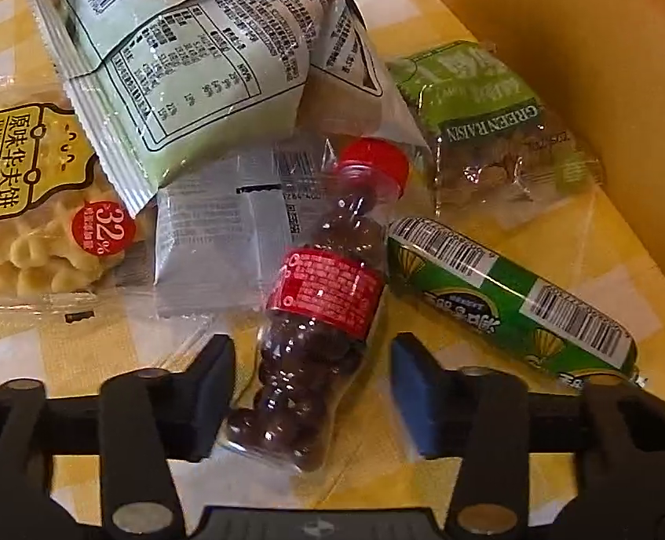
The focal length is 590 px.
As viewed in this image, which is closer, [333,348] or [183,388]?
[183,388]

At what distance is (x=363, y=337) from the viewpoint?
152 mm

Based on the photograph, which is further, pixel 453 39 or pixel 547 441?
pixel 453 39

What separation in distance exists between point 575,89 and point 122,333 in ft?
0.571

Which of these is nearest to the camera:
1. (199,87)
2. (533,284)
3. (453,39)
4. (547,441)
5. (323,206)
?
(547,441)

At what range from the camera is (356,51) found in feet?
0.494

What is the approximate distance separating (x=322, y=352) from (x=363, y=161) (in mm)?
57

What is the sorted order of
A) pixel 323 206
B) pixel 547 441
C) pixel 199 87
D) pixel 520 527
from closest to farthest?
pixel 520 527 → pixel 547 441 → pixel 199 87 → pixel 323 206

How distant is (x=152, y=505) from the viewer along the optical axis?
66 mm

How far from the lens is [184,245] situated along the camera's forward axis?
0.549 feet

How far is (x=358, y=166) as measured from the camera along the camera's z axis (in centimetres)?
16.7

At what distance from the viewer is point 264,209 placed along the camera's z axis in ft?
0.585

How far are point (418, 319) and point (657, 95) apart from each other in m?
0.100

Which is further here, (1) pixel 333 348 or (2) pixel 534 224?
(2) pixel 534 224

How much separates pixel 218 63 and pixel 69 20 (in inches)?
2.22

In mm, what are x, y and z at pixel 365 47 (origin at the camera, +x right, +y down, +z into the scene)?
(10, -62, 156)

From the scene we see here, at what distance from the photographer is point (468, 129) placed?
18.6 cm

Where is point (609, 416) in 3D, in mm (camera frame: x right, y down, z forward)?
(44, 24, 85)

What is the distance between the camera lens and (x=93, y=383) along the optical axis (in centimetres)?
16.8

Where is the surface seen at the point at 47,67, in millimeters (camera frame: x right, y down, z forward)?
(-134, -93, 241)

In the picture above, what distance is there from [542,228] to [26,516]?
0.175 meters

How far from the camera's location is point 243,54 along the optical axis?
13.1 cm

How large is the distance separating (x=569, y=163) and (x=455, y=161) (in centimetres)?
4.2
